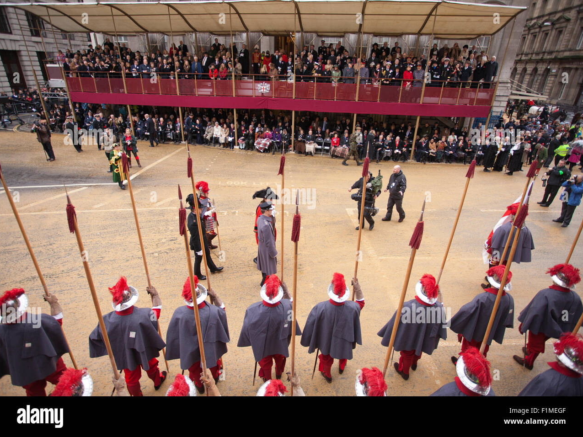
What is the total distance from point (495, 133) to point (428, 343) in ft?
52.6

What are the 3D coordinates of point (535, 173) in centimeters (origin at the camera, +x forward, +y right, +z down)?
(482, 380, -71)

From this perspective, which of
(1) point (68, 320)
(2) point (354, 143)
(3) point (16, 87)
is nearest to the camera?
(1) point (68, 320)

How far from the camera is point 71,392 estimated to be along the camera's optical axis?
96.2 inches

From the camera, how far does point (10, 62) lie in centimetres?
2820

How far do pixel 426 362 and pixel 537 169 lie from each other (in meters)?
3.69

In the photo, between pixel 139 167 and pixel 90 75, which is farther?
pixel 90 75

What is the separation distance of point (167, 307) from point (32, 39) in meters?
38.1

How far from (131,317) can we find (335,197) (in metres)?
8.61

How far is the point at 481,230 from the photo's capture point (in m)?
9.22

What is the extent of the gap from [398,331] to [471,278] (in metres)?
3.89

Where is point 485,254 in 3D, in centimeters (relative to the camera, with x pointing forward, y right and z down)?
(682, 429, 79)

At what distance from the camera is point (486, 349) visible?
435 cm

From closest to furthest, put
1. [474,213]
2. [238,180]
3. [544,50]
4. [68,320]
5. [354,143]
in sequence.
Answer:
[68,320], [474,213], [238,180], [354,143], [544,50]

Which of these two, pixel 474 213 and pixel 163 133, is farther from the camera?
pixel 163 133

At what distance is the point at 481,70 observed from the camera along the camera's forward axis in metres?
15.9

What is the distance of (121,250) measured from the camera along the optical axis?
7684 millimetres

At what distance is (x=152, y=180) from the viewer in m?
12.4

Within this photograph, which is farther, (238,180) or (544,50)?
(544,50)

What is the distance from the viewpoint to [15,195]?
10.4m

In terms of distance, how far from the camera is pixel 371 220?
9080 millimetres

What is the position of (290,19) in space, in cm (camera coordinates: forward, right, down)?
(1656, -5, -1068)
